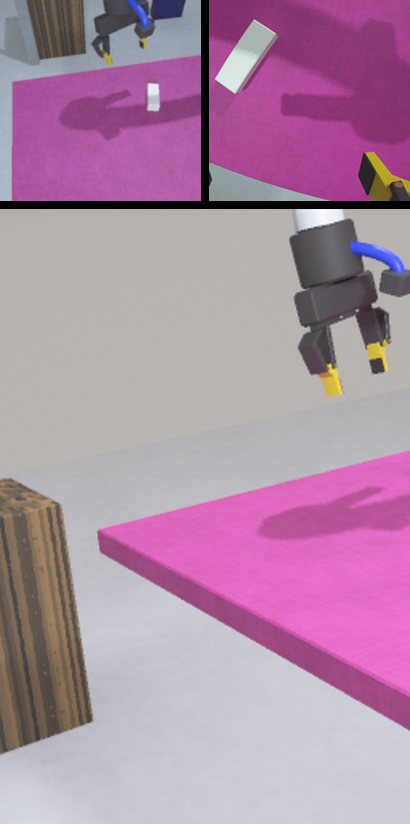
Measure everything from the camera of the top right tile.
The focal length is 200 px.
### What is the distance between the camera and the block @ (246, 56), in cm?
19.4

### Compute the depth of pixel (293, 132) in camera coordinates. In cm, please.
23.6

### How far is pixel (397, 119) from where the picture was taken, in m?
0.241

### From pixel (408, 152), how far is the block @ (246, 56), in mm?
248

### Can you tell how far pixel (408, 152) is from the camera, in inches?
9.9

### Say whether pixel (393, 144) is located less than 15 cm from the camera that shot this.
no

